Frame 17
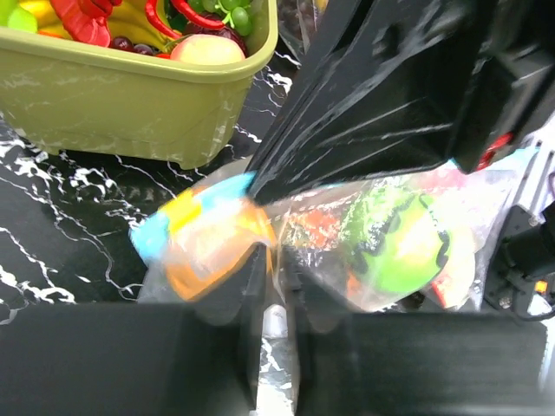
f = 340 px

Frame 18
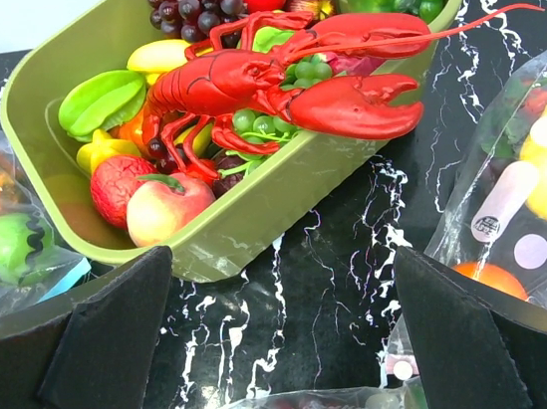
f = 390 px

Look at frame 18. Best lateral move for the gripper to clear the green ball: right.
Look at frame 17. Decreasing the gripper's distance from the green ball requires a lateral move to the right.
